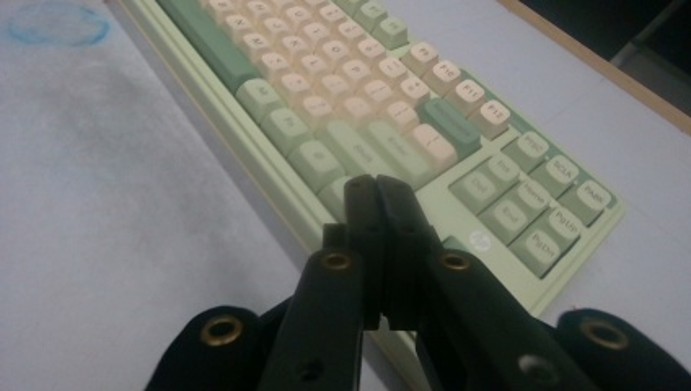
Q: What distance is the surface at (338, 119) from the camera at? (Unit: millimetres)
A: It's 177 millimetres away.
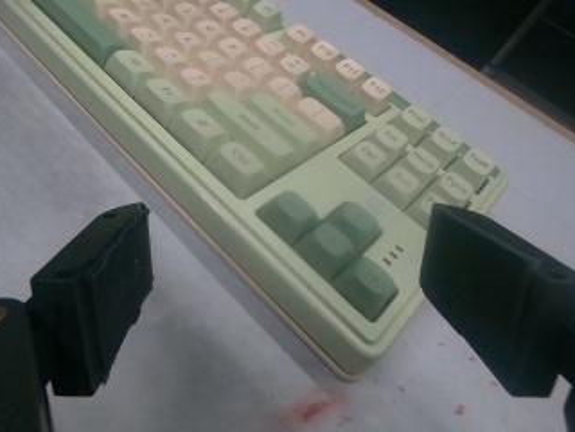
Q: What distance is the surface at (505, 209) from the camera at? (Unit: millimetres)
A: It's 261 millimetres away.
